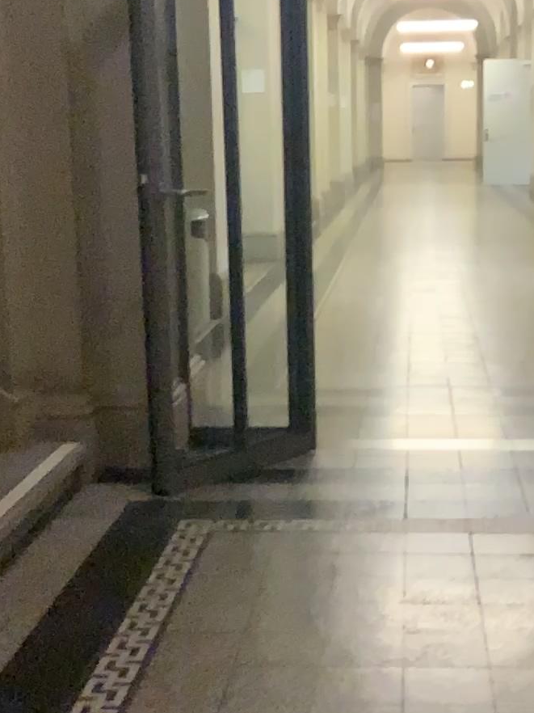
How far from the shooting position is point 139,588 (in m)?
3.58

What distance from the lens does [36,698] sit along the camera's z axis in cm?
289

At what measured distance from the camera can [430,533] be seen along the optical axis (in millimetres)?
3947

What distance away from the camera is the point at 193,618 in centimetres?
334

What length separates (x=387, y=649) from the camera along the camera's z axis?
3.11m

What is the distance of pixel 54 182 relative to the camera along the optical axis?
462 centimetres

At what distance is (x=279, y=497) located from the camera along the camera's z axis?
172 inches
